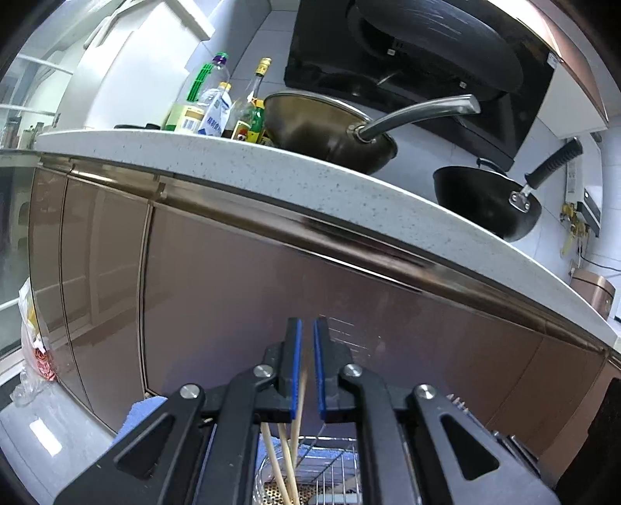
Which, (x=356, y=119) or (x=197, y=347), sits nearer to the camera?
(x=197, y=347)

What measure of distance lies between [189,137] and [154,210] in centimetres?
9.1

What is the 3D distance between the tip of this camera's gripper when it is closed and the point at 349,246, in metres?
0.10

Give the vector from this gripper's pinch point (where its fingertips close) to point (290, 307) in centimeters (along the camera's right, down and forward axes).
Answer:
(-1.6, 0.9, 9.8)

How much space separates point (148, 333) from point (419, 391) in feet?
1.05

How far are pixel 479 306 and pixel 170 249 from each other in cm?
34.7

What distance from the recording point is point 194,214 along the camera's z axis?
0.22 meters

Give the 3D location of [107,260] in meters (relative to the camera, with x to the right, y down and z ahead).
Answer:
(-0.277, -0.002, 0.244)

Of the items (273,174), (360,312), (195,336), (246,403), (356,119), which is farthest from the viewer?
(356,119)

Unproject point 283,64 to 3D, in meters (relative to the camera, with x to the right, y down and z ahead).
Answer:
(-0.092, -0.742, 0.669)

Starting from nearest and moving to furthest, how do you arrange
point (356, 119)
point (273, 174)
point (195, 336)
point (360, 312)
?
point (273, 174), point (360, 312), point (195, 336), point (356, 119)

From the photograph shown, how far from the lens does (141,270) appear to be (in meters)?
0.24

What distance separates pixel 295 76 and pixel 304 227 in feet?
2.38

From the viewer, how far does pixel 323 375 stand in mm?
80

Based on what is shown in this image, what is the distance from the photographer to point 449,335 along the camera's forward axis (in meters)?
0.22

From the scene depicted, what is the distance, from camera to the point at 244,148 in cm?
19.6

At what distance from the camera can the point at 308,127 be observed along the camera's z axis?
403 millimetres

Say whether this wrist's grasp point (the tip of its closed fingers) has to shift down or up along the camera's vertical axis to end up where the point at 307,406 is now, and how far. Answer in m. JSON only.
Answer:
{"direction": "down", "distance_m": 0.132}

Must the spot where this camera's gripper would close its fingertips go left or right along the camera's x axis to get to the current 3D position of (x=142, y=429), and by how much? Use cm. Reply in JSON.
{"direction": "left", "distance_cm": 4.9}

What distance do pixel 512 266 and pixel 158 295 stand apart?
407 mm

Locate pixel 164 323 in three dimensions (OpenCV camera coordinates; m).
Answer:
(-0.177, 0.077, 0.250)

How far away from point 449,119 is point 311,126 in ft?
1.82

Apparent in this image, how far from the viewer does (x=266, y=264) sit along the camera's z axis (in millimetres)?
223

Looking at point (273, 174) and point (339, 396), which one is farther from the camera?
point (273, 174)

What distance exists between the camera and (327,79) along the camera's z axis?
0.62m

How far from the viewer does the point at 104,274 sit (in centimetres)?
24.9
